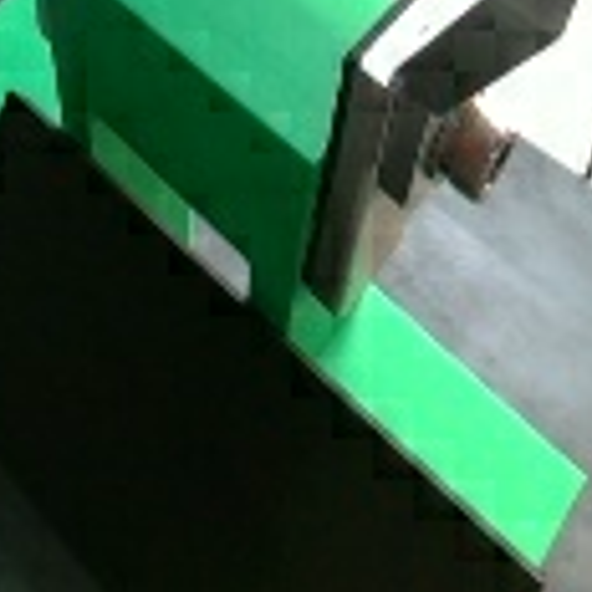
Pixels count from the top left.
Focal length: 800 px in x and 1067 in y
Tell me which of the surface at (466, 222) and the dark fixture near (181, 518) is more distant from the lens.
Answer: The surface at (466, 222)
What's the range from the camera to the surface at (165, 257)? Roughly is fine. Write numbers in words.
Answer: One hundred forty-four millimetres
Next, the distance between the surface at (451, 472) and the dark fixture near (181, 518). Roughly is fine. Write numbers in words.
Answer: Fifty-four millimetres
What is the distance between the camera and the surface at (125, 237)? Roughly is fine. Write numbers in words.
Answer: One hundred forty-seven millimetres
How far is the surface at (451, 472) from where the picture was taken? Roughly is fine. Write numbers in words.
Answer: One hundred sixty-three millimetres
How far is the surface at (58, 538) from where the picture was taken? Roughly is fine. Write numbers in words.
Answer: One hundred forty-seven millimetres
